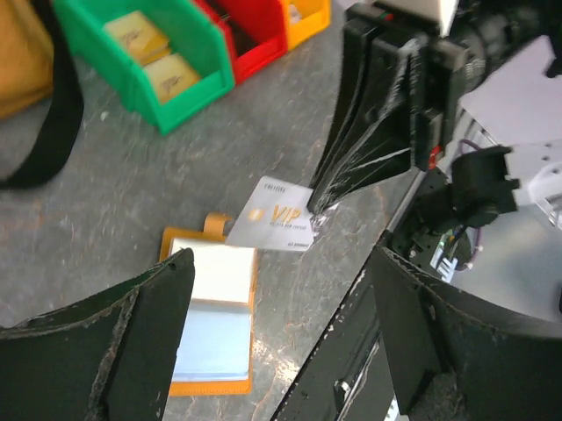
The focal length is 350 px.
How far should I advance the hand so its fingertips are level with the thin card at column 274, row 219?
0.066 m.
